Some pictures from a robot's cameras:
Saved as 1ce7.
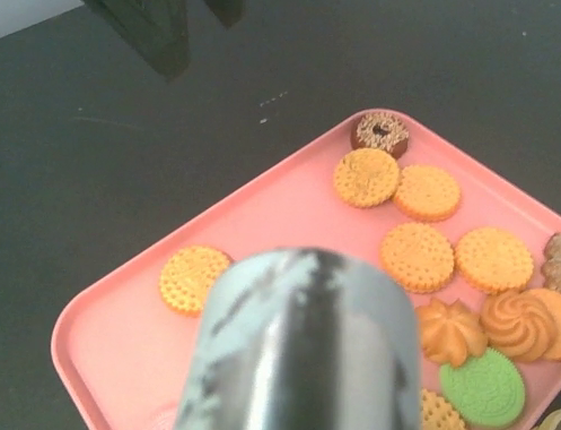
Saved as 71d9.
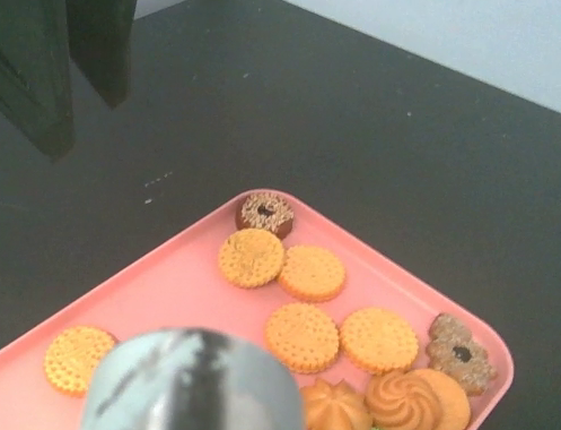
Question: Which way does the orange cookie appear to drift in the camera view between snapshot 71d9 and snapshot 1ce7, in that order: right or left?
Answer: right

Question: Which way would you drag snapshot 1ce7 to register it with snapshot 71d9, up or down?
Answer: down

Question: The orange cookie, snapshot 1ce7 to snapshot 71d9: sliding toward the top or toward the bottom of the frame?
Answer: toward the bottom

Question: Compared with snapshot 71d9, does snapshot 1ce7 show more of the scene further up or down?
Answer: down

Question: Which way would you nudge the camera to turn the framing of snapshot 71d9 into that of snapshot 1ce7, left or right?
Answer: left

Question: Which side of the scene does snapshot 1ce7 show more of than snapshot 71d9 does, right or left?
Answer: left

